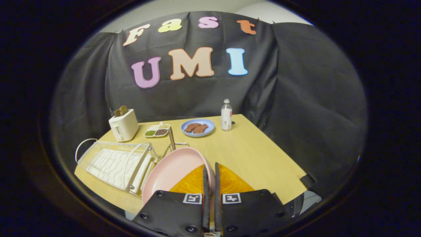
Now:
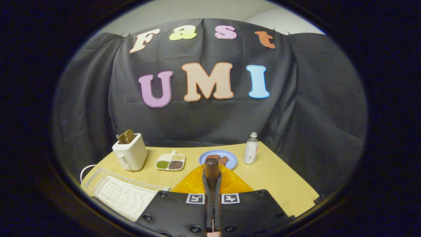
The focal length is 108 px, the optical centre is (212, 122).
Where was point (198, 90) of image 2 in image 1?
[182, 70]
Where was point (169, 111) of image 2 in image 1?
[158, 90]
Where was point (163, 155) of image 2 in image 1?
[152, 126]
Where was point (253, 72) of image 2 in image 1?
[232, 54]
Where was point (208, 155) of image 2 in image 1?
[190, 123]
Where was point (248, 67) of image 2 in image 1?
[227, 50]
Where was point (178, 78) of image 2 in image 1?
[165, 62]
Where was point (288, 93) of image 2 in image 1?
[268, 72]
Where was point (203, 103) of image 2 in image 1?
[187, 81]
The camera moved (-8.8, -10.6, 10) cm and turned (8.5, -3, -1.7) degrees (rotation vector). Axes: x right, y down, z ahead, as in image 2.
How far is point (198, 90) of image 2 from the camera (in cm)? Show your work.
Same point in image 1: (182, 70)
Lens distortion: too large to triangulate
Depth: about 72.7 cm
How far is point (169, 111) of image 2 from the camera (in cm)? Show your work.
Same point in image 1: (158, 90)
Lens distortion: too large to triangulate
Depth: about 75.0 cm
